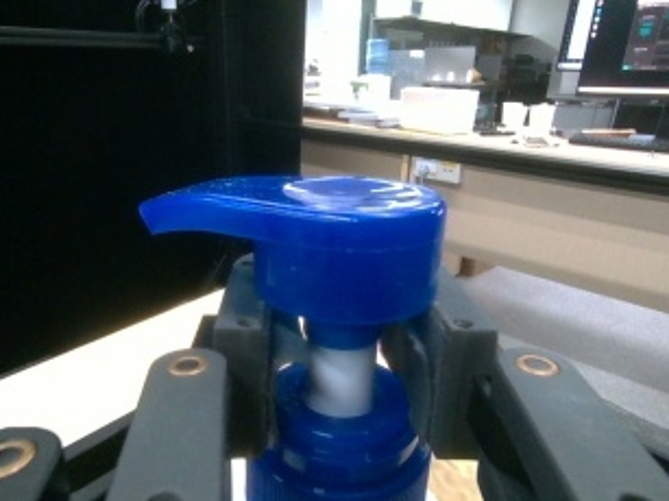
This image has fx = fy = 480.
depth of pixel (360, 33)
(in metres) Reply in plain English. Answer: The camera sees pixel (360, 33) at a depth of 4.69 meters.
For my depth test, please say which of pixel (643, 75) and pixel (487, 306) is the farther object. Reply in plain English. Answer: For pixel (643, 75) versus pixel (487, 306), the deeper object is pixel (487, 306).
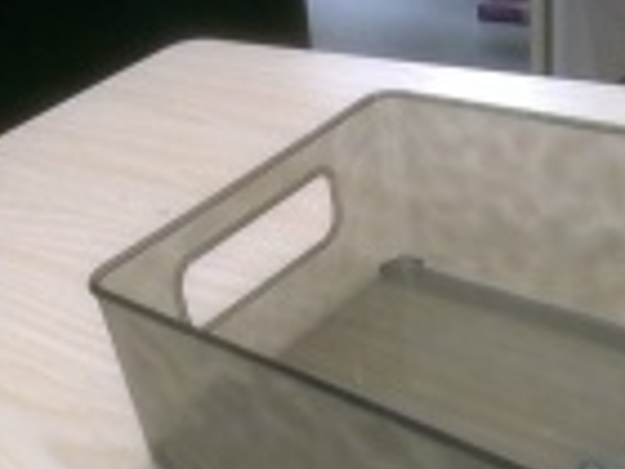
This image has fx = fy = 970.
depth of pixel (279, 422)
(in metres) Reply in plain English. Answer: The camera sees pixel (279, 422) at a depth of 0.26 meters.
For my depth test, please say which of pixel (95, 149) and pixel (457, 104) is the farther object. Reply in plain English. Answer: For pixel (95, 149) versus pixel (457, 104), the deeper object is pixel (95, 149).
